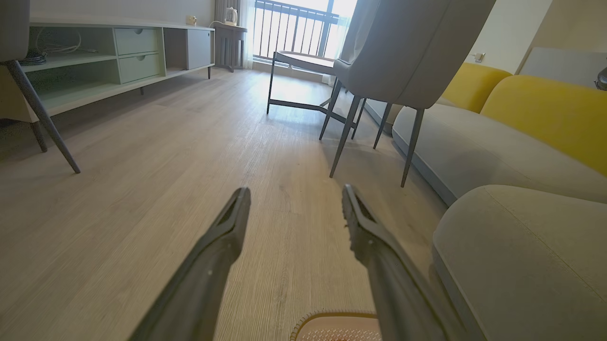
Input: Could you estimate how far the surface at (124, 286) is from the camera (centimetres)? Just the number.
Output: 55.1
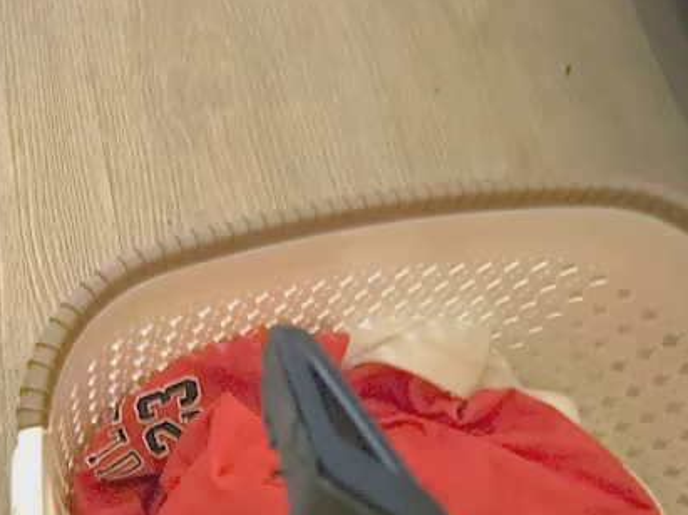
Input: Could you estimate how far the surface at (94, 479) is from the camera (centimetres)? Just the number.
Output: 34.2
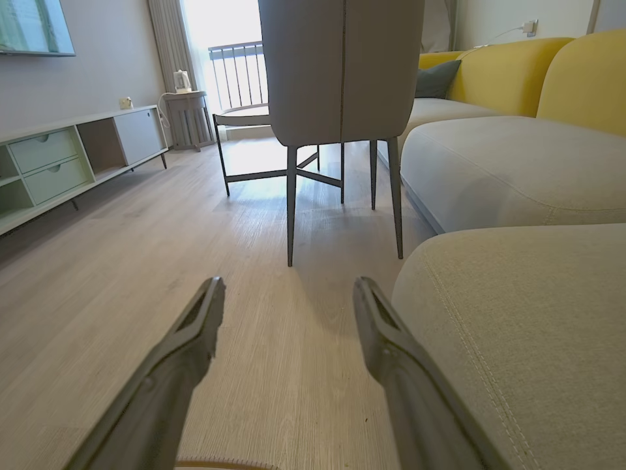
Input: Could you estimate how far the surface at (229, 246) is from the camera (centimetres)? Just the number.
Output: 131.7
